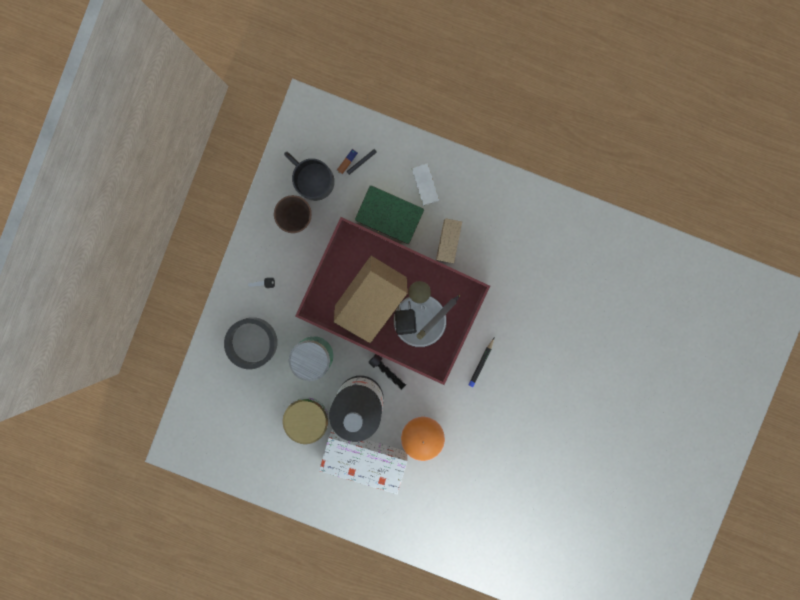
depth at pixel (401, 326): 202 centimeters
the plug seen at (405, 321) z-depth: 202 centimeters
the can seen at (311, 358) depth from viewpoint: 198 centimeters
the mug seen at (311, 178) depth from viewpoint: 208 centimeters
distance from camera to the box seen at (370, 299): 198 centimeters
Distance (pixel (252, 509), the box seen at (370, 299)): 111 centimeters
